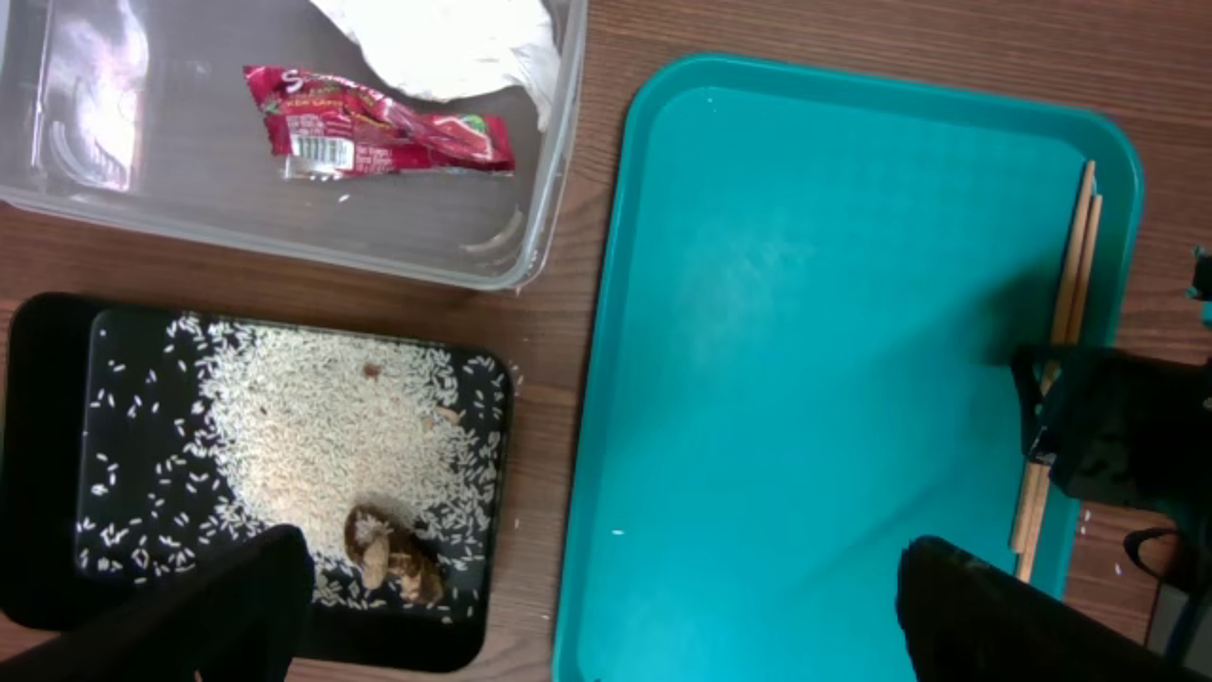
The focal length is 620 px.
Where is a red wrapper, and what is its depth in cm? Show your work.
Position in the image: (379, 139)
Edges: (264, 118), (511, 156)
Size in the image = √((511 - 264)² + (156 - 118)²) = 250 px
True size ≈ 13.2 cm
Distance = focal length × true size / size in the image = 620 × 13.2 / 250 = 32.7 cm
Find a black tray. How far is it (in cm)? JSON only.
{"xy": [57, 455], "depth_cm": 35.7}
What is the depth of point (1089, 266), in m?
0.369
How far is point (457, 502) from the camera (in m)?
0.373
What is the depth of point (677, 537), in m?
0.379
